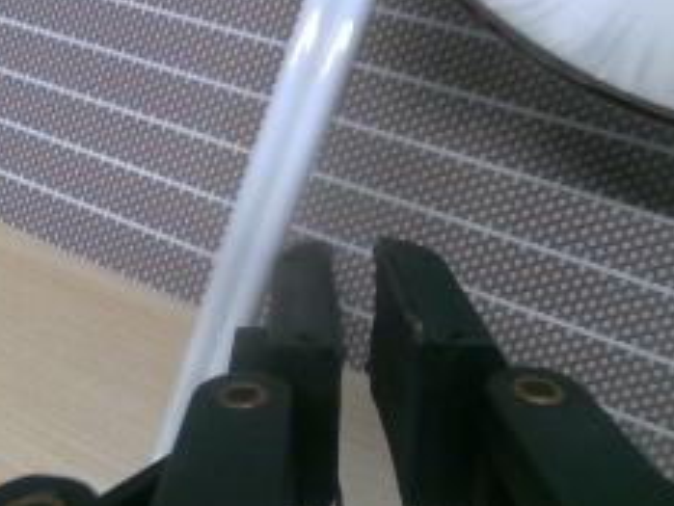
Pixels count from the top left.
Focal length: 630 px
What depth would a depth sensor at the camera report for the spot at (224, 62)?
5.8 inches.

How far apart are the white chopstick @ (296, 146) and the spot at (478, 229) in real space, point to point?
2.0 inches.

What depth would a depth sensor at the camera report for the white chopstick @ (296, 146)?
3.9 inches.

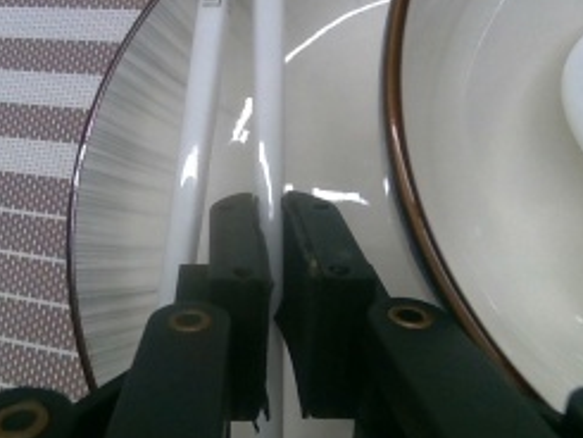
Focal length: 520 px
What depth would a depth sensor at the camera report for the plate @ (129, 186)?
4.9 inches.

How far apart are the white bowl @ (479, 174) and the spot at (453, 386) in real space, point to point?
2.7 inches.

What depth would a depth sensor at the camera report for the white bowl @ (479, 174)?
4.6 inches.

